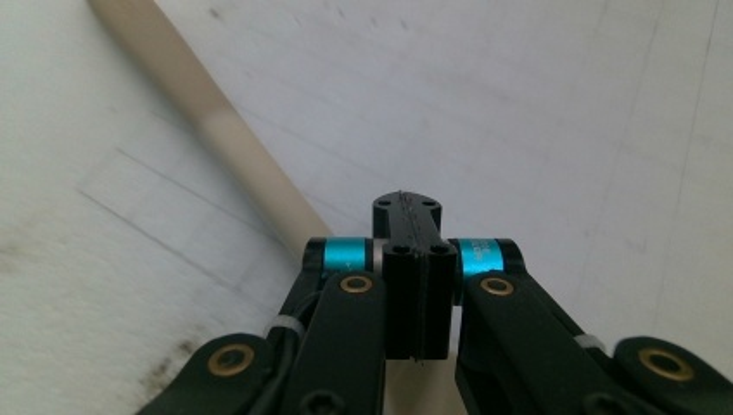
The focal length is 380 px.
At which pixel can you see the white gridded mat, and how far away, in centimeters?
[562,130], 15.1 centimeters

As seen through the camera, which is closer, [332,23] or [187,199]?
[187,199]

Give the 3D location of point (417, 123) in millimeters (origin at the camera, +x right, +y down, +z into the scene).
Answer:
(20, -33, 150)

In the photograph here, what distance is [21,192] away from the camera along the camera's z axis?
132mm

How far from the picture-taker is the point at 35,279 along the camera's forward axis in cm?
11.9

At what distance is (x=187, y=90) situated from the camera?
151 millimetres

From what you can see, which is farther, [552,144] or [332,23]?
[332,23]

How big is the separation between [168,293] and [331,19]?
0.448 feet

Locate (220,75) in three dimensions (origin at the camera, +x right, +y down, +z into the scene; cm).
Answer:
(-6.2, -5.6, 15.8)

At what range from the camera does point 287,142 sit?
145mm

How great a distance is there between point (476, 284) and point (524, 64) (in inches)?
5.23

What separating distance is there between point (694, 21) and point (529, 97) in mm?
103

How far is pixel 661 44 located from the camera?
0.174 metres

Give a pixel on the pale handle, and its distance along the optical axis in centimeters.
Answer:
[216, 130], 14.2 centimeters

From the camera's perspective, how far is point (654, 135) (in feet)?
0.495

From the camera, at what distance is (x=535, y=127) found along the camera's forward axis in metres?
0.151

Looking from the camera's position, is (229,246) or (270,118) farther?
(270,118)

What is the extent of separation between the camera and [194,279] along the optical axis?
120mm

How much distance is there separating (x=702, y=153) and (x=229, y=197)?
184 millimetres
